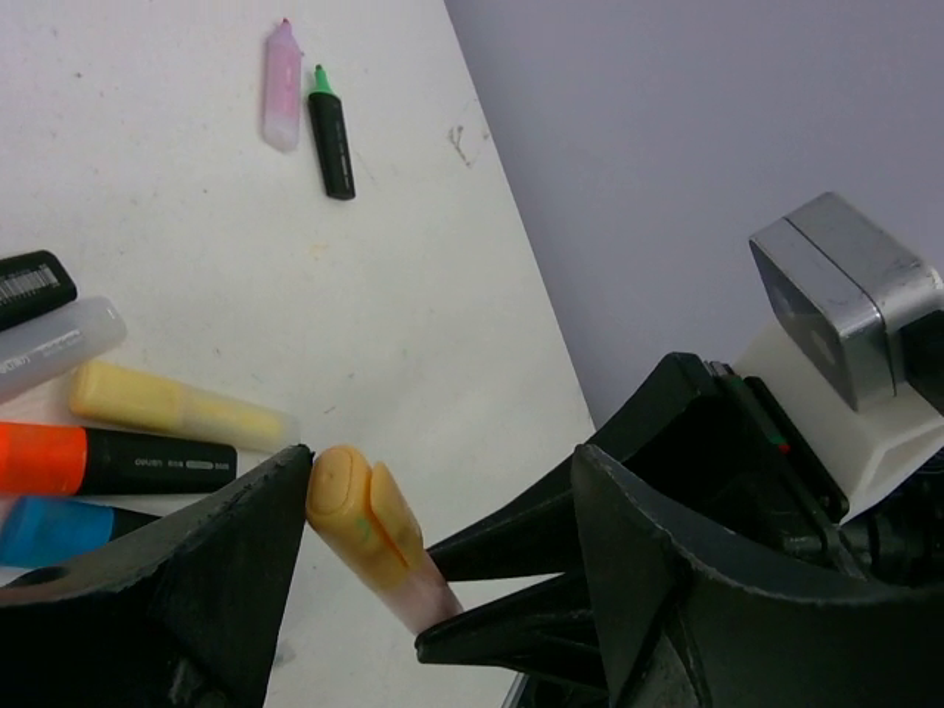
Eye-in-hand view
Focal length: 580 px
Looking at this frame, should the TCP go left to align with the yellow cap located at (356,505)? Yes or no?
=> Yes.
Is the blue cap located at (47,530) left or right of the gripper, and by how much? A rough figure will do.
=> 15 cm to the left.
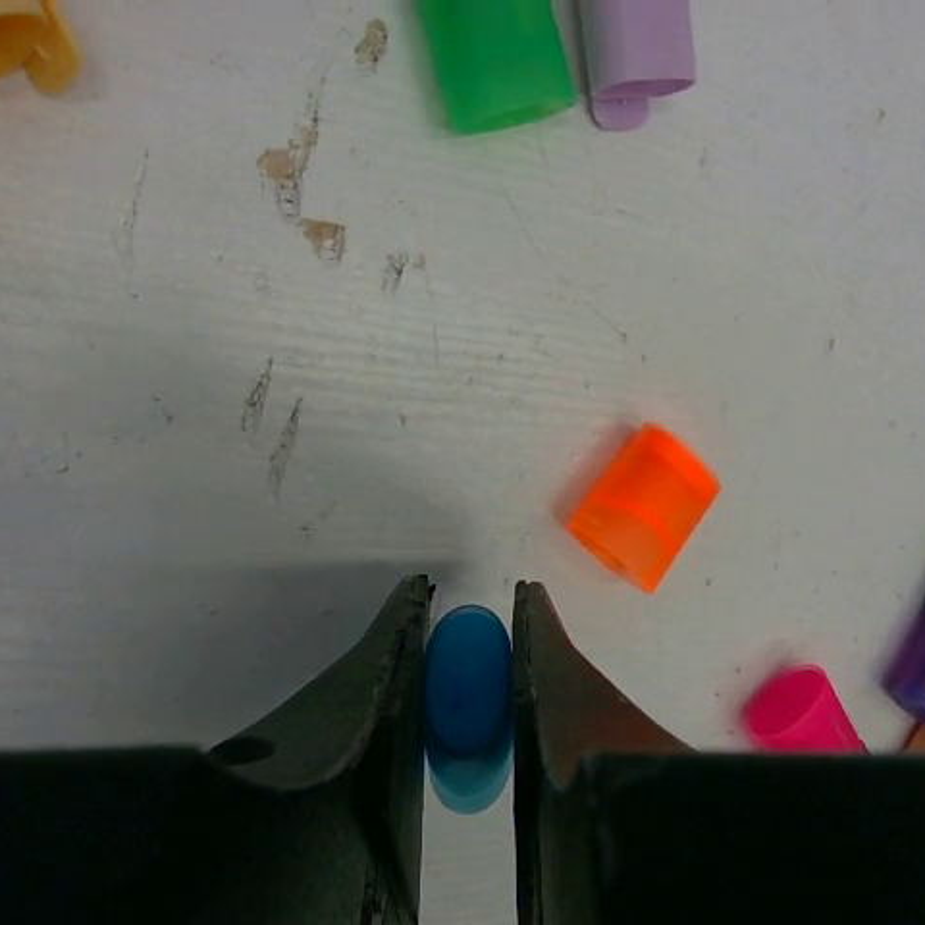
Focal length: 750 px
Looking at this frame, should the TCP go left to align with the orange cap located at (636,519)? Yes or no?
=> No.
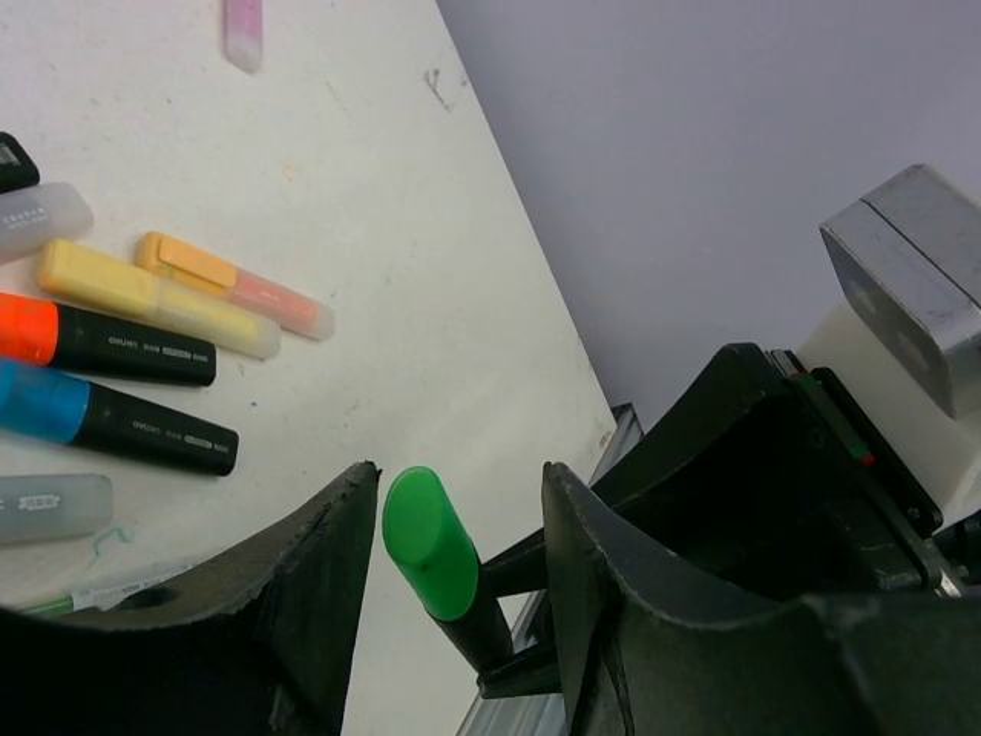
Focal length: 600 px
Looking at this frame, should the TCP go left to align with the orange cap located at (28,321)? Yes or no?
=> Yes.
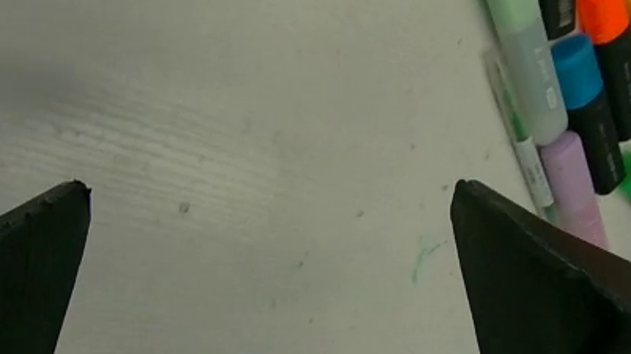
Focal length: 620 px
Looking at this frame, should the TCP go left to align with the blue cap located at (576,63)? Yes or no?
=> No.
